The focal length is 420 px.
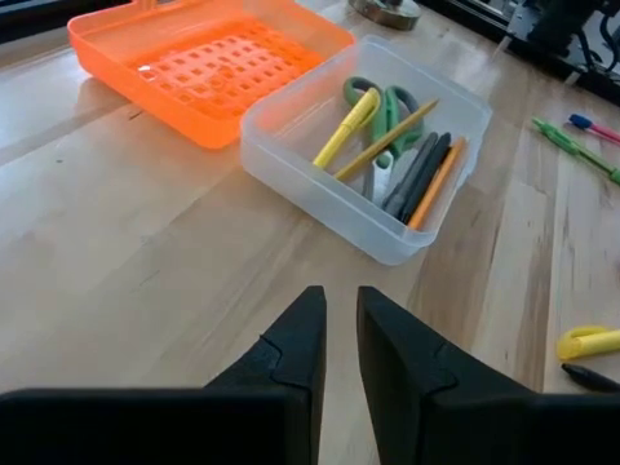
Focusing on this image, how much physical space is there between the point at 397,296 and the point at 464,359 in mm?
177

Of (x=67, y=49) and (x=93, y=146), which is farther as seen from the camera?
(x=67, y=49)

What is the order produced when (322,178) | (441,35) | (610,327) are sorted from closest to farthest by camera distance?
(322,178) < (610,327) < (441,35)

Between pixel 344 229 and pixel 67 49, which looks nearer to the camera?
pixel 344 229

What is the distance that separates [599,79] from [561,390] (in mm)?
552

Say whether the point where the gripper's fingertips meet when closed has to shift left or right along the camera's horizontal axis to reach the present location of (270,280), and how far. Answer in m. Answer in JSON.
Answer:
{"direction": "left", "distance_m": 0.031}

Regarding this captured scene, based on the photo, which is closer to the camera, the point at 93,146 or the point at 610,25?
the point at 93,146

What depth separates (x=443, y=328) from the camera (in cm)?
23.7

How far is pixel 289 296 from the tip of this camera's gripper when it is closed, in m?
0.11

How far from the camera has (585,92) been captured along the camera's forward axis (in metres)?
0.60

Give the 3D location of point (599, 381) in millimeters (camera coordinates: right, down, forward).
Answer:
(167, 86, 239)

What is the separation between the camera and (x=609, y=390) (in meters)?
0.24

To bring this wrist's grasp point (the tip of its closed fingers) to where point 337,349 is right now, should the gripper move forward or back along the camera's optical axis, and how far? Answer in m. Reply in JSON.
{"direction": "forward", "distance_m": 0.098}

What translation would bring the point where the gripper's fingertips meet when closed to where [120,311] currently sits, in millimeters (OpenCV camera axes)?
(-95, 16, 78)

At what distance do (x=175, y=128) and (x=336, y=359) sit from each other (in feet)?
0.60

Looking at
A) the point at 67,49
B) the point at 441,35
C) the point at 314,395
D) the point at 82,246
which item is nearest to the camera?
the point at 314,395

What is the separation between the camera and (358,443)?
180 millimetres

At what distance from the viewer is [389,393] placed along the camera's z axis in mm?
78

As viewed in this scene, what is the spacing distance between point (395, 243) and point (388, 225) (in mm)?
11

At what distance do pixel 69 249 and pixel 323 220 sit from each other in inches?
5.40

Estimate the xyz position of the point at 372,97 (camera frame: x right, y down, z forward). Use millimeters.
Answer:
(50, -108, 336)

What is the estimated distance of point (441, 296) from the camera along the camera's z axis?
25.3 cm

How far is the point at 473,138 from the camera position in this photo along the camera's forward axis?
13.93 inches

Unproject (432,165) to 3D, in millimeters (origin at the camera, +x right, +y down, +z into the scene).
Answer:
(94, -51, 323)

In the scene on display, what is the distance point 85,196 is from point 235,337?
0.11 metres

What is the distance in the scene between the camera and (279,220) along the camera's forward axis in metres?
0.25

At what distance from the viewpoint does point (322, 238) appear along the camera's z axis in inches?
10.04
